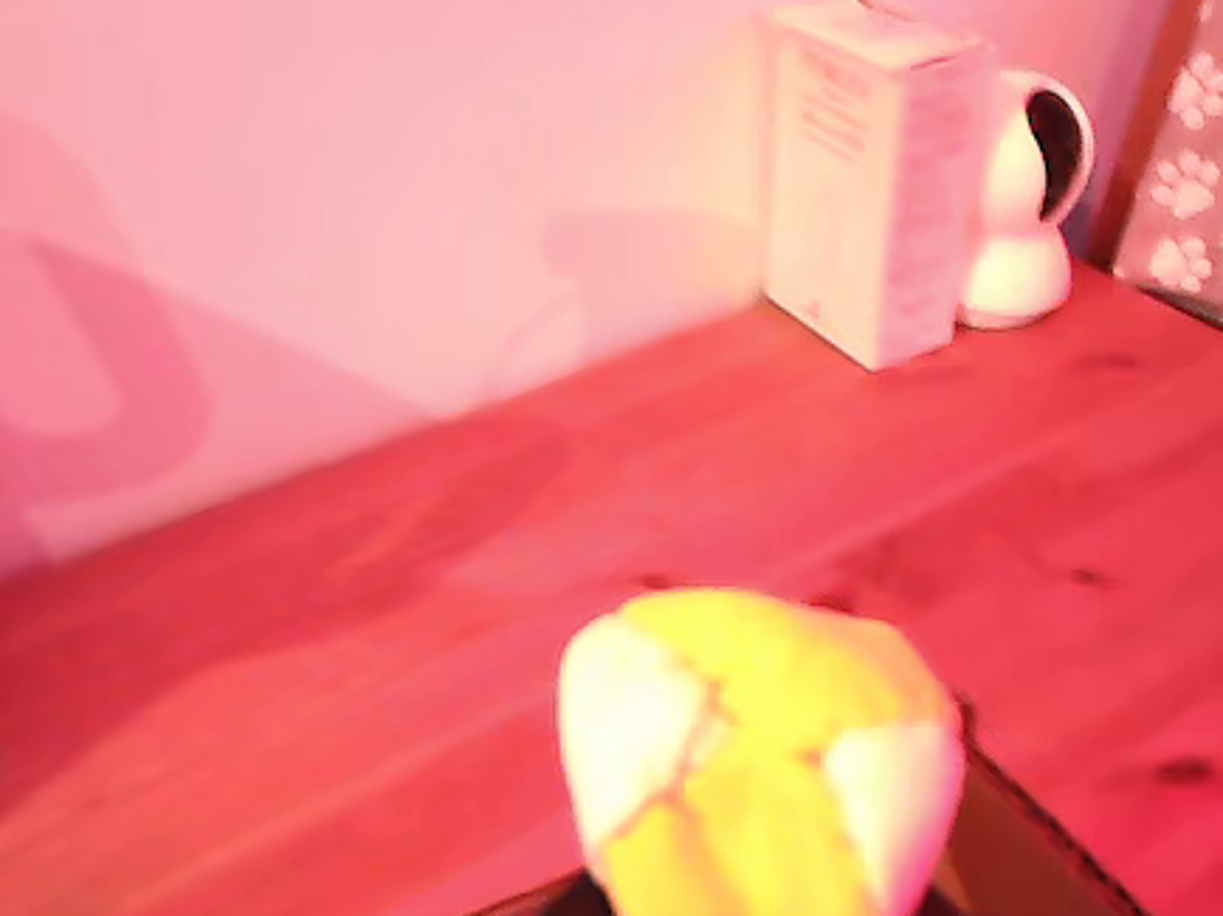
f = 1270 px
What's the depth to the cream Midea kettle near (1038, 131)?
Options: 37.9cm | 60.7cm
60.7cm
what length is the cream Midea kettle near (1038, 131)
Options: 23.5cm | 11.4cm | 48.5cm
11.4cm
